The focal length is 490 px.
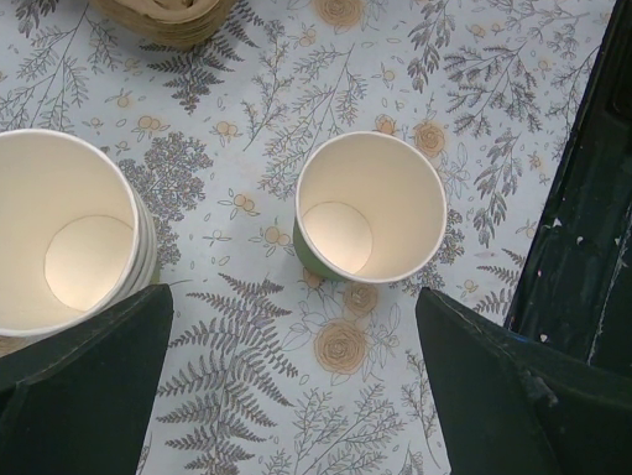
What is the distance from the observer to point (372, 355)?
1.204 feet

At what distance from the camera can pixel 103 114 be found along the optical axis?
14.51 inches

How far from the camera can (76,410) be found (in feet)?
0.28

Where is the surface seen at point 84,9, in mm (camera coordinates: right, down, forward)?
(-187, -184, 383)

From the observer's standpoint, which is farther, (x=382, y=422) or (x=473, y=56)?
(x=473, y=56)

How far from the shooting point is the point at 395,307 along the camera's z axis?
1.239ft

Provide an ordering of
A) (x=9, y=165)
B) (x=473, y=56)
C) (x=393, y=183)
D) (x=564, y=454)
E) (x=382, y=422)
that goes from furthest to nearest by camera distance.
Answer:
(x=473, y=56), (x=382, y=422), (x=393, y=183), (x=9, y=165), (x=564, y=454)

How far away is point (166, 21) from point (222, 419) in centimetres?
27.6

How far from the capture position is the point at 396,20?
16.97 inches

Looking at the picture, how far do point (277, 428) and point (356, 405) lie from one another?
0.198 ft

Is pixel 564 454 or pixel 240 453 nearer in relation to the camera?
pixel 564 454

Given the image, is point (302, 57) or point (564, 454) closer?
point (564, 454)

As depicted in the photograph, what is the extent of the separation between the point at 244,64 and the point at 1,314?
26.9cm

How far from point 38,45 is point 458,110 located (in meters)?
0.35

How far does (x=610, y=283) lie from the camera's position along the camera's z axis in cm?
41.4

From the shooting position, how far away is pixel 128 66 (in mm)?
380

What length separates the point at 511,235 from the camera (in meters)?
0.41

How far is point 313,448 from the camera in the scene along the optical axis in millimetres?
346

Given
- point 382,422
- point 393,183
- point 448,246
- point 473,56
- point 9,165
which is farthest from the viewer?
point 473,56

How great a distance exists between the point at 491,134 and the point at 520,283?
0.426 feet

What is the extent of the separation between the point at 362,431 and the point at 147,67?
1.070ft

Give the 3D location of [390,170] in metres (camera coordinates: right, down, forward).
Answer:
(0.047, -0.042, 0.309)

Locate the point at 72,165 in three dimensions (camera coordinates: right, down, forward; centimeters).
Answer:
(-11.8, -3.5, 23.0)
